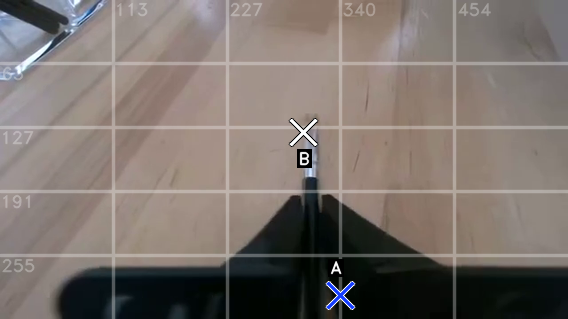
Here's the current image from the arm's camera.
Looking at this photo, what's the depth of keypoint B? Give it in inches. 4.9 inches
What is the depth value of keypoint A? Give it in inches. 3.3 inches
